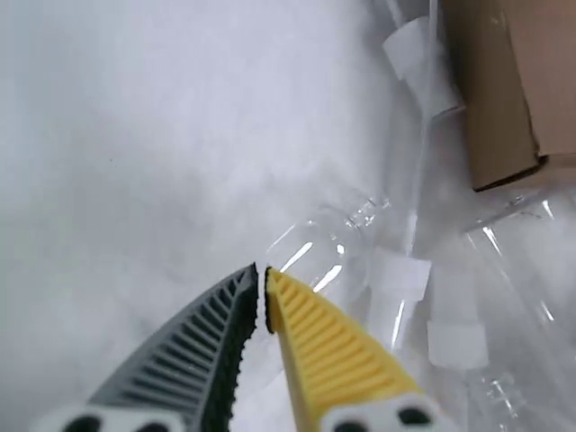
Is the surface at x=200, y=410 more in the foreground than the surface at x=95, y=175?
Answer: yes
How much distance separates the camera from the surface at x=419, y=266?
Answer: approximately 18.2 centimetres
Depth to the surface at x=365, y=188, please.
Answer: approximately 19.2 centimetres
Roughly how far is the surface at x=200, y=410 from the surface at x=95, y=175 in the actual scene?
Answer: approximately 15.3 centimetres
